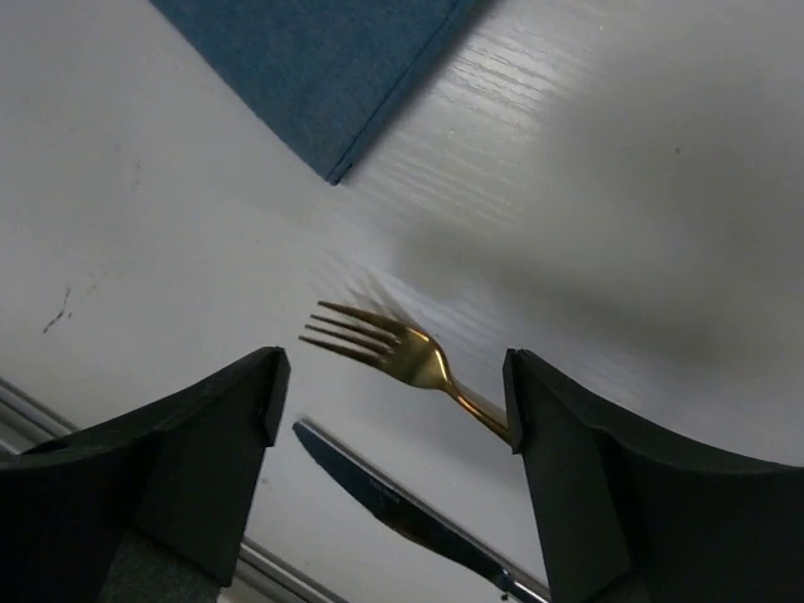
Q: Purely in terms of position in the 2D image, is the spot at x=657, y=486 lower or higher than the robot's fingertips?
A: Lower.
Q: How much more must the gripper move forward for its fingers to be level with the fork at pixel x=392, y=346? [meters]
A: Approximately 0.029 meters.
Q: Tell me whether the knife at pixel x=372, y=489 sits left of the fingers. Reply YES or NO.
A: YES.
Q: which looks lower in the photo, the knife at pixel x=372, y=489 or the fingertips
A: The knife at pixel x=372, y=489.
